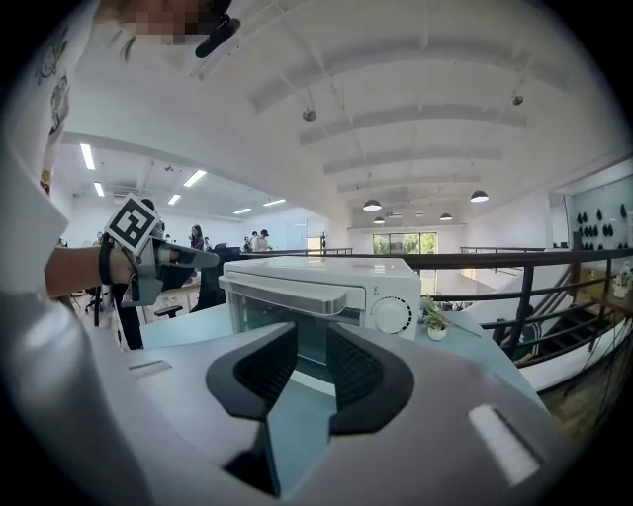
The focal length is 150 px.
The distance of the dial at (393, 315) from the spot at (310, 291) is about 12.4 cm.
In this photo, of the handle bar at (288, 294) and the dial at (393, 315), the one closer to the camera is the dial.
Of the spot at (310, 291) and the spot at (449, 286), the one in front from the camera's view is the spot at (310, 291).
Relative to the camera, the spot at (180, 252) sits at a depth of 19.8 cm.
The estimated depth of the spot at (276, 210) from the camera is 555.1 cm.
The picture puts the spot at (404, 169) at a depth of 363.6 cm.
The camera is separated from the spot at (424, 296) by 52.9 cm.
